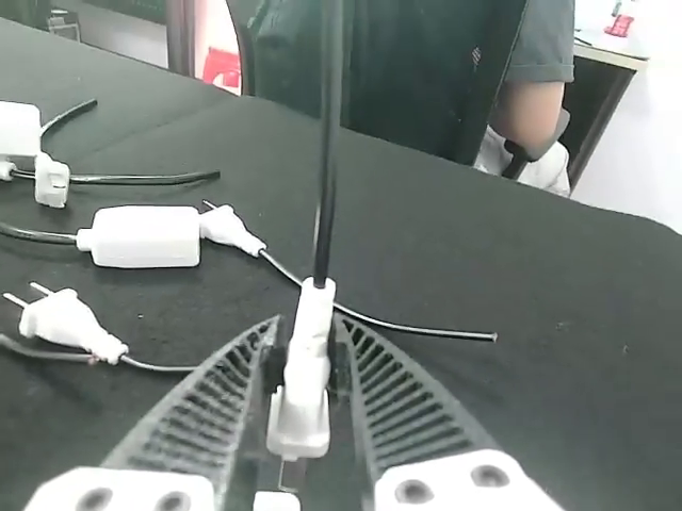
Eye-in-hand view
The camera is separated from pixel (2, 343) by 7.2in.
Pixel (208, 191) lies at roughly 11.4in from the camera.
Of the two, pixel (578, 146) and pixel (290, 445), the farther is pixel (578, 146).
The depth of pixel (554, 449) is 7.7in.
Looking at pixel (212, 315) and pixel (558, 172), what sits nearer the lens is pixel (212, 315).
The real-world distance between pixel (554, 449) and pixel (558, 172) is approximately 32.5in.
